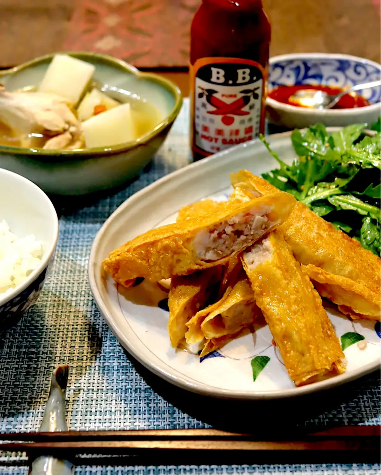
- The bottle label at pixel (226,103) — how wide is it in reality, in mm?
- 67 millimetres
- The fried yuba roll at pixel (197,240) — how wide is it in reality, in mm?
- 29 millimetres
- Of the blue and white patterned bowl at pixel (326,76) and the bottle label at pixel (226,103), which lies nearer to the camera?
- The bottle label
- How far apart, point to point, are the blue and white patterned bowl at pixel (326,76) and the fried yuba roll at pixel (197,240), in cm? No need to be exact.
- 27 centimetres
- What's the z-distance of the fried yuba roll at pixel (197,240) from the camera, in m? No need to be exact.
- 0.37 metres
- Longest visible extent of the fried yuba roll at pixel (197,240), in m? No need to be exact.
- 0.11 metres
